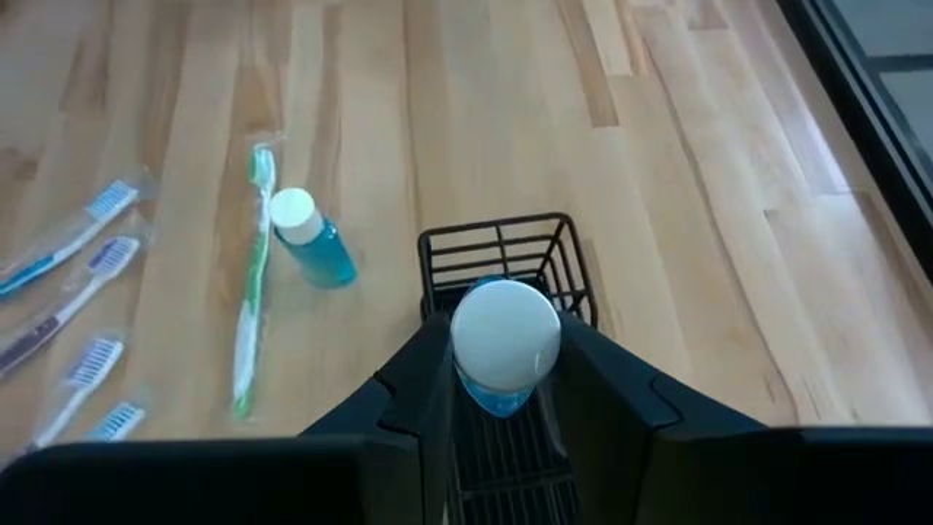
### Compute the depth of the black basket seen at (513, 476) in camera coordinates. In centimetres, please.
26.1

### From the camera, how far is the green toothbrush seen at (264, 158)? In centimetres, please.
34.0

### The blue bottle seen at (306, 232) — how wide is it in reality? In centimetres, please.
2.7

